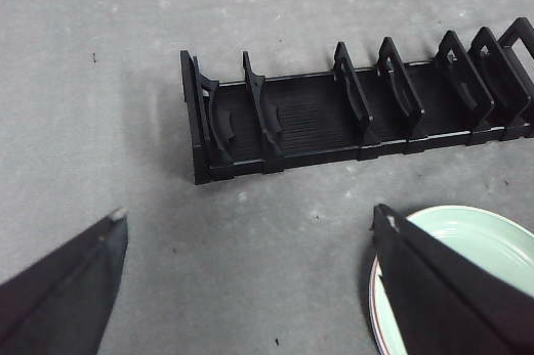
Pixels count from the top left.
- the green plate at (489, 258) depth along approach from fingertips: 28cm.
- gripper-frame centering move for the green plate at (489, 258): 23cm to the right, 23cm down.
